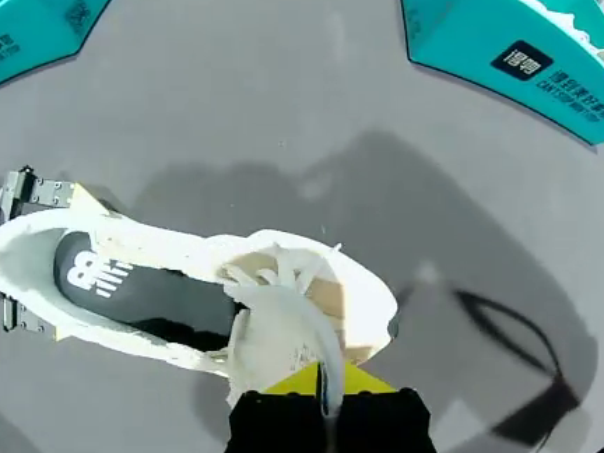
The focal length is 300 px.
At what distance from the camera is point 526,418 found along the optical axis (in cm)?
23.1

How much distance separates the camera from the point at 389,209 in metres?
0.248

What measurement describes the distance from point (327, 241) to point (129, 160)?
0.195 m

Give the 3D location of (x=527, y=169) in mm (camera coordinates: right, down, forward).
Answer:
(262, -75, 271)

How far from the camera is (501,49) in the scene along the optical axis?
0.678 ft

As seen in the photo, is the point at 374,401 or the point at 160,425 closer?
the point at 374,401

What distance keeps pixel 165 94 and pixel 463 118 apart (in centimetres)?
30.3

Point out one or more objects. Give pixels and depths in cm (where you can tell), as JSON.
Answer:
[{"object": "black insole", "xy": [157, 295], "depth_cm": 19.0}, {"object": "white tongue", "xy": [274, 319]}]

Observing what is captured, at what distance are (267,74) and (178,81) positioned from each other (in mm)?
88

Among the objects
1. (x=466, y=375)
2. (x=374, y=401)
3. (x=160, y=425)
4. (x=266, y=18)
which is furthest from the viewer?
(x=266, y=18)

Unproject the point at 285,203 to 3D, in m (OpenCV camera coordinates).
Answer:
(-0.013, -0.019, 0.241)

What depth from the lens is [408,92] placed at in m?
0.266

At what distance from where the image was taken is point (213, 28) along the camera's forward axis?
260 millimetres

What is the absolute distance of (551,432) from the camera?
0.755ft

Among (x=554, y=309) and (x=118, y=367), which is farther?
(x=554, y=309)

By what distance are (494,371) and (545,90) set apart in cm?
33.2

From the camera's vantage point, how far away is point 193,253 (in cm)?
18.0

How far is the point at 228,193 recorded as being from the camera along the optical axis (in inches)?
9.39
